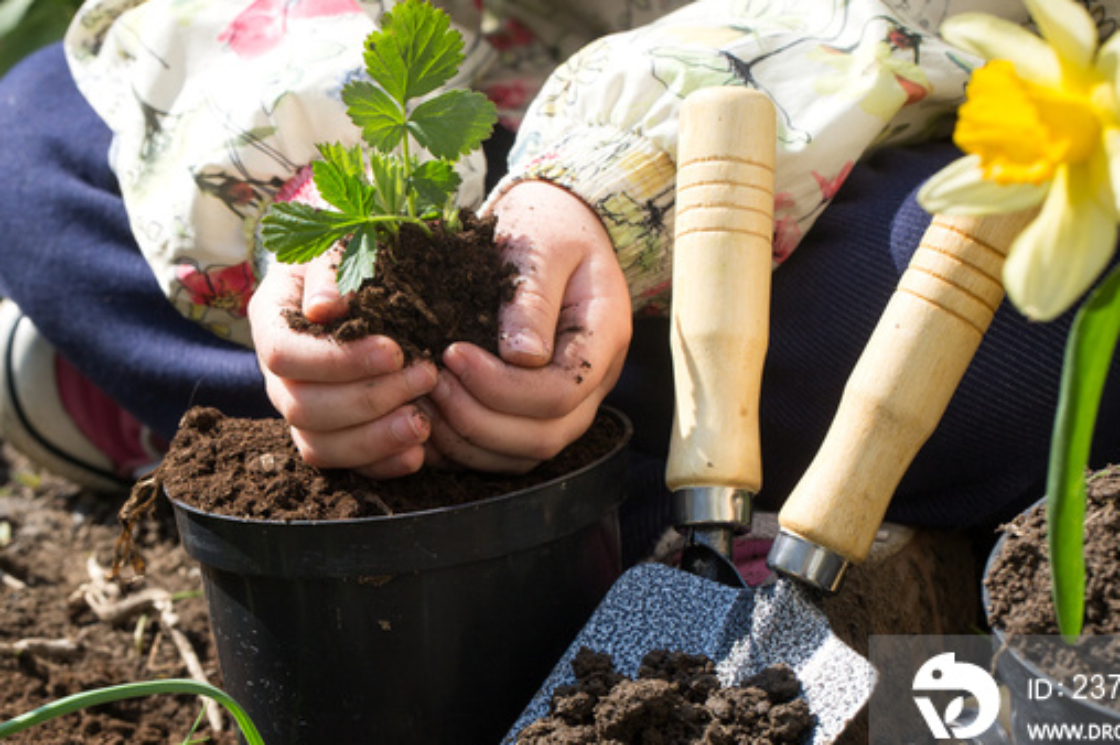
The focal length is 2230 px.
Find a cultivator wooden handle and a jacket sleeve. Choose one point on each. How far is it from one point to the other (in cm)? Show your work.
Cultivator wooden handle: pixel (719, 289), depth ~ 62.8 cm
Jacket sleeve: pixel (783, 49), depth ~ 69.0 cm
Difference in the image plane ~ 8.1 cm
Depth difference = 69.0 - 62.8 = 6.2 cm
Straight-line distance = sqrt(difference in the image plane**2 + depth difference**2) = sqrt(8.1**2 + 6.2**2) = 10.2 cm
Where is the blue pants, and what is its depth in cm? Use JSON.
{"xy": [805, 373], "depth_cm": 70.6}
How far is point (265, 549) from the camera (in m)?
0.609
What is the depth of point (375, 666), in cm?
61.9
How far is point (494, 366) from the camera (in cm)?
61.3
